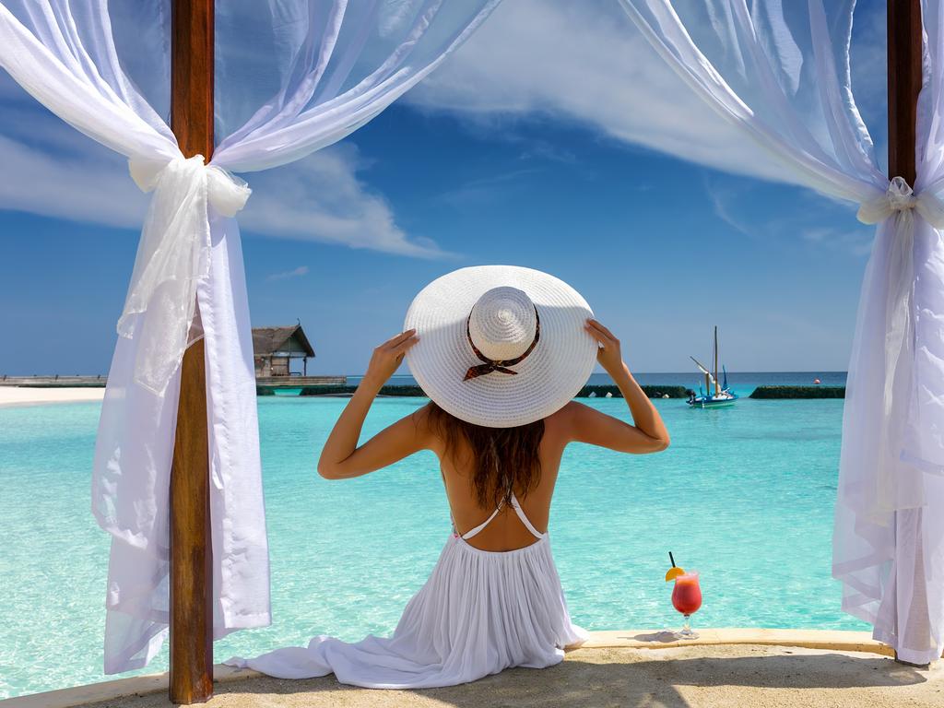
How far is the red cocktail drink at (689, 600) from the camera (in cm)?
247.7
